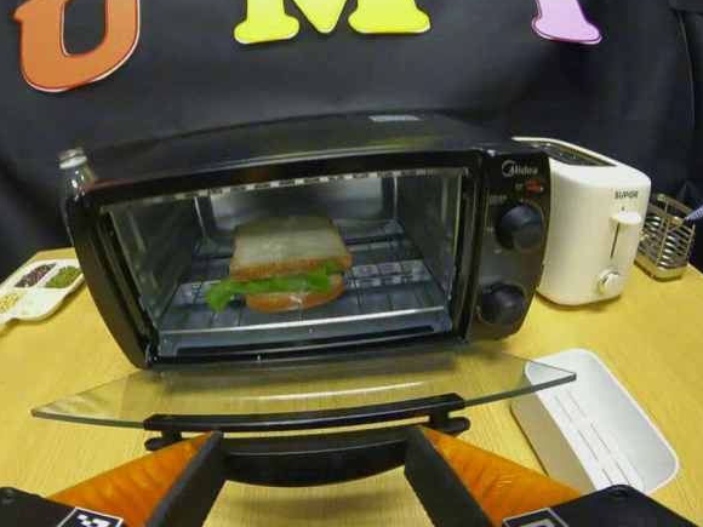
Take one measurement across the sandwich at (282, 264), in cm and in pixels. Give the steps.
Real size: about 9.6 cm
Endpoints: (230, 264), (350, 264)
Size in pixels = 350 - 230 = 120 px
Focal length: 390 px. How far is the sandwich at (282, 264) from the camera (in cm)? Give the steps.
Depth = focal length * real size / size in pixels = 390 * 9.6 / 120 = 31.2 cm
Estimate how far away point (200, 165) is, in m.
0.22
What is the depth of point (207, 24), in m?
0.51
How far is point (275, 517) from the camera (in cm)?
19.7
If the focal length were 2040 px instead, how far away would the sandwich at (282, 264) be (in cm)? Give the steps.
Depth = focal length * real size / size in pixels = 2040 * 9.6 / 120 = 163.2 cm
